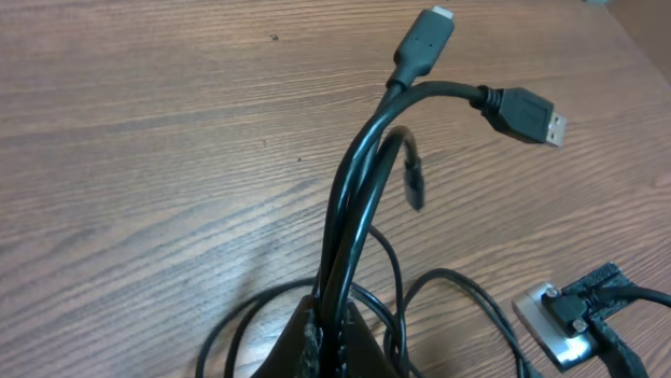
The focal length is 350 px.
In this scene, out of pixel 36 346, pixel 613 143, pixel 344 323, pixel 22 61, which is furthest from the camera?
pixel 613 143

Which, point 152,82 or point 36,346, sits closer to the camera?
point 36,346

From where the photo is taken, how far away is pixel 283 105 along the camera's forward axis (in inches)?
14.42

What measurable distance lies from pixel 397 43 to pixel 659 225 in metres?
0.434

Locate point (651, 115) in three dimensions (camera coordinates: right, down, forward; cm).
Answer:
(53.7, -12.5, 59.3)

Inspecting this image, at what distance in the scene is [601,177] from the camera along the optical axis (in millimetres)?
481

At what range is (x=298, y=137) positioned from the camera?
355mm

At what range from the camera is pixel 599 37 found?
2.163ft

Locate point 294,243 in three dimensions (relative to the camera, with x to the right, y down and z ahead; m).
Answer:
(-0.036, 0.048, 0.306)

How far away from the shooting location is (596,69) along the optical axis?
60.4 centimetres

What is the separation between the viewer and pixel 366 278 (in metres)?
0.313

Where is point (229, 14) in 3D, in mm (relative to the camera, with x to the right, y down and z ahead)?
(-120, -199, 397)

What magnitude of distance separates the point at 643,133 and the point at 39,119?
792mm

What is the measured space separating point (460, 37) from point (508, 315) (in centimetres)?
39.0

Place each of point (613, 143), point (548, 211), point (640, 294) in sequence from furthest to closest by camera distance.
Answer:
point (613, 143), point (548, 211), point (640, 294)

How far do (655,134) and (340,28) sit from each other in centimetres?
54.8

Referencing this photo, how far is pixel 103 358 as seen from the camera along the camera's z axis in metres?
0.231

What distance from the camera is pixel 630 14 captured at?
0.703 metres

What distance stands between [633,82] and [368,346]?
0.800 meters

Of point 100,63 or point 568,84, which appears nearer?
point 100,63

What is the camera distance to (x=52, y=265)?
0.245 metres

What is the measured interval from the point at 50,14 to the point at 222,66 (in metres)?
0.161

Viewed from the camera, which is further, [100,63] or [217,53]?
[217,53]
